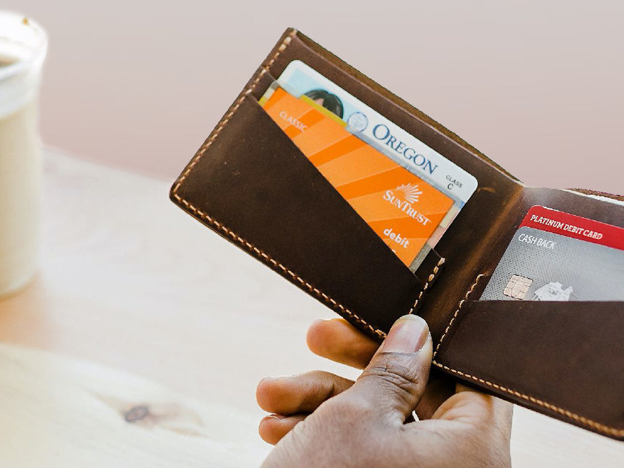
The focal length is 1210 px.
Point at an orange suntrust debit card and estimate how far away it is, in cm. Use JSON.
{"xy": [364, 175], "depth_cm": 48.4}
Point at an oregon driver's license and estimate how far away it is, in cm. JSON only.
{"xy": [379, 138], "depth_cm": 48.6}
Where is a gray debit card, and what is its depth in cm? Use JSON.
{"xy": [580, 270], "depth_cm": 45.2}
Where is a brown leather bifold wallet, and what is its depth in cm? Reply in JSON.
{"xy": [459, 269], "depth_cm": 48.5}
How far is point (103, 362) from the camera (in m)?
0.556
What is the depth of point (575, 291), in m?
0.448
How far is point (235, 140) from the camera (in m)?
0.482
